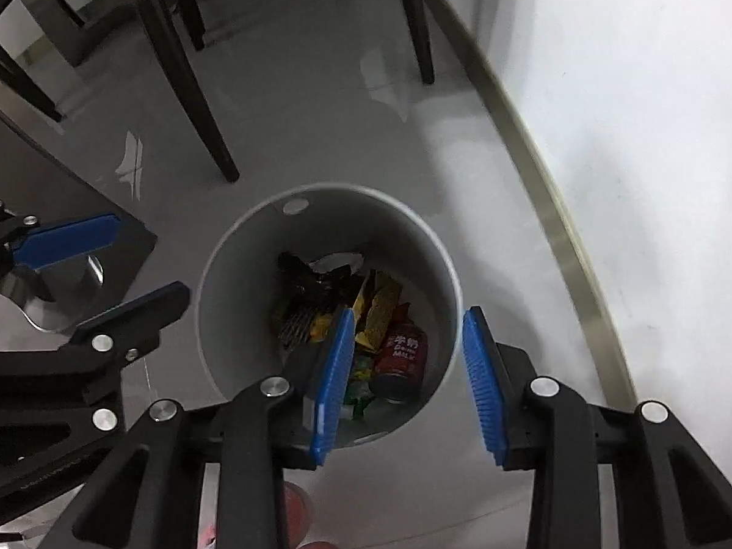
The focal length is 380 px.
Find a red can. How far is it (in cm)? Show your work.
Position in the image: (402, 356)
Edges: (380, 348), (427, 360)
Span in the image = √((427 − 380)² + (360 − 348)²) = 49 px
Real span ≈ 6.4 cm
Distance = focal length × real span / span in the image = 380 × 6.4 / 49 = 49.6 cm
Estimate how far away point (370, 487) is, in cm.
45.5
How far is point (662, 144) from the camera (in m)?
0.302
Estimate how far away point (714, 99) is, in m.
0.219
